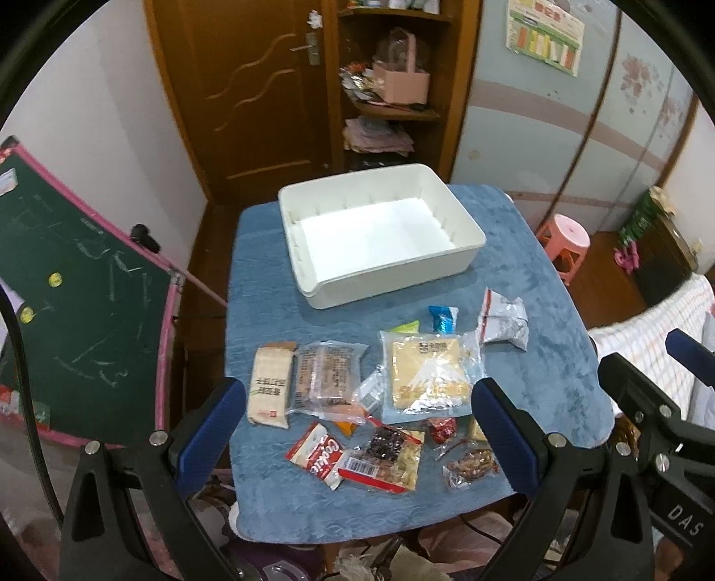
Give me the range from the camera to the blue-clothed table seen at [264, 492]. ~31.0 centimetres
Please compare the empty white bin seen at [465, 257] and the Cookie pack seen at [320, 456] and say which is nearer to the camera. the Cookie pack
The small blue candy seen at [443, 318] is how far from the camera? ~43.8 centimetres
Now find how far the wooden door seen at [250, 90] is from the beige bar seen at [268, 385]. ~147.8 centimetres
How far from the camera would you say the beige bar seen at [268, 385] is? ~38.4 centimetres
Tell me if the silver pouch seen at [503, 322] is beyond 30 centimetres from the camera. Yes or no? yes
